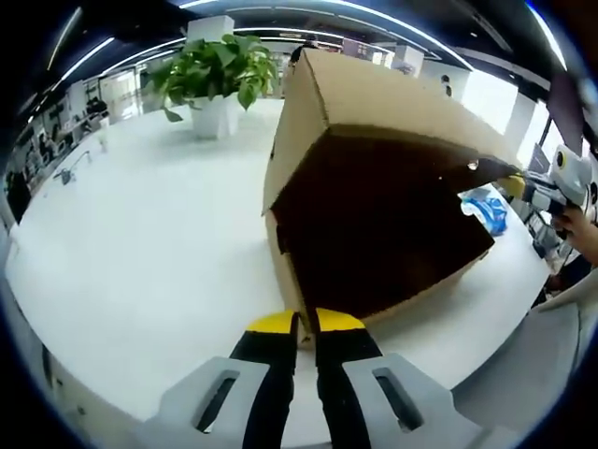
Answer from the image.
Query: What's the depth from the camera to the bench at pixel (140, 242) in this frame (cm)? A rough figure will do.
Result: 22
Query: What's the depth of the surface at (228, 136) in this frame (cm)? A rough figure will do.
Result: 49
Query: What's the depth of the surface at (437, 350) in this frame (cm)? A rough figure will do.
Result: 17
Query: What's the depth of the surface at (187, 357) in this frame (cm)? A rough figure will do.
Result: 14
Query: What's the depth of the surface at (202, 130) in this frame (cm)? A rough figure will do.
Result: 45
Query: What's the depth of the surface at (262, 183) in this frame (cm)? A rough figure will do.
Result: 34
